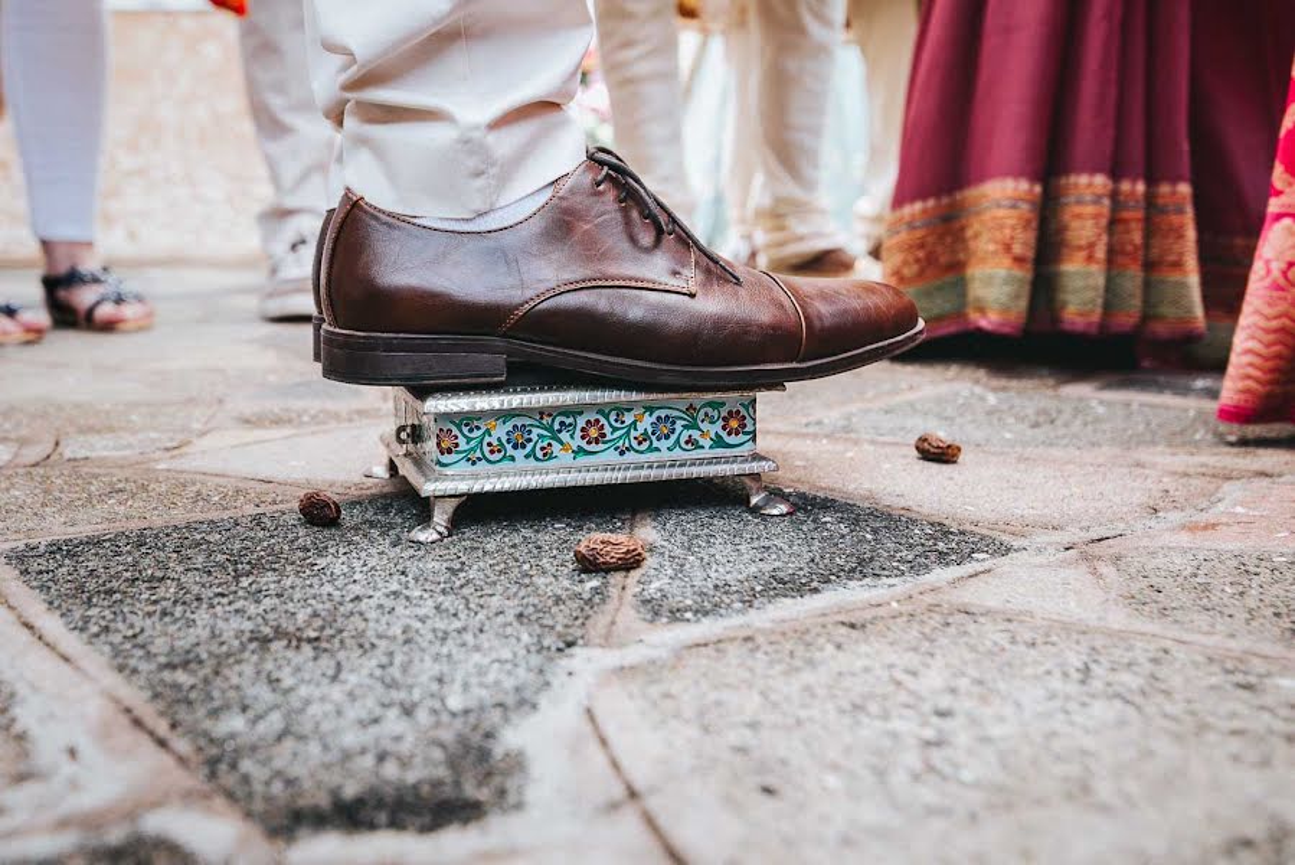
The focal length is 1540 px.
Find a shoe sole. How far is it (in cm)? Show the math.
Pixel: (497, 358)
Edge pixels: (320, 358), (921, 340)
Size in pixels = √((921 − 320)² + (358 − 340)²) = 601 px
True size ≈ 28.8 cm
Depth = focal length × true size ÷ size in pixels = 1540 × 28.8 ÷ 601 = 73.8 cm
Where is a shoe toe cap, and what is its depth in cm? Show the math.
Pixel: (850, 315)
Edge pixels: (801, 313), (919, 317)
Size in pixels = √((919 − 801)² + (317 − 313)²) = 118 px
True size ≈ 6.2 cm
Depth = focal length × true size ÷ size in pixels = 1540 × 6.2 ÷ 118 = 80.9 cm
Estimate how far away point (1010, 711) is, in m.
0.574
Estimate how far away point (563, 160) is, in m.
0.760
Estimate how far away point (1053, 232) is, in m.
1.194
